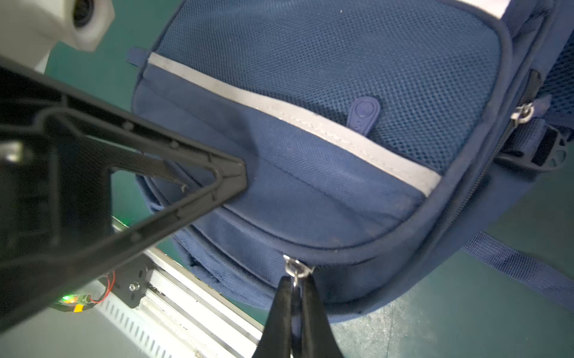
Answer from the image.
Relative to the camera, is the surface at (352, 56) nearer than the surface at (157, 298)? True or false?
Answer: true
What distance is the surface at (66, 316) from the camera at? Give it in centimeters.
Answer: 35
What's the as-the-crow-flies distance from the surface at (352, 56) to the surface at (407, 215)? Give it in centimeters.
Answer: 7
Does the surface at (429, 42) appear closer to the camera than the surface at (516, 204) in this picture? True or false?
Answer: true
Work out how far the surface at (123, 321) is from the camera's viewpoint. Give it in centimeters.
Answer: 31
